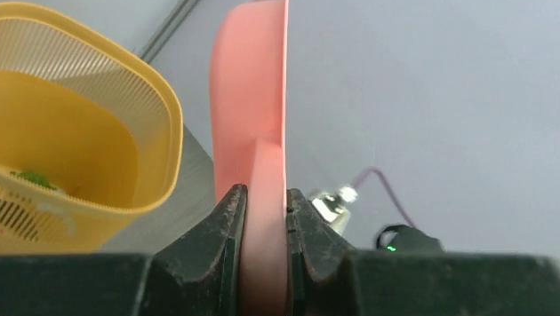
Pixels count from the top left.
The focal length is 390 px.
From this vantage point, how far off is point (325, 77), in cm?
84.1 centimetres

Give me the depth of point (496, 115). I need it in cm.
74.6 centimetres

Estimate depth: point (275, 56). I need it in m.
0.152 metres

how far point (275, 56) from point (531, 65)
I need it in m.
0.726 metres

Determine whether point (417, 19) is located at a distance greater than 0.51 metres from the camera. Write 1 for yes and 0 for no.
1

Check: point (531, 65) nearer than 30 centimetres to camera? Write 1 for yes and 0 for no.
0

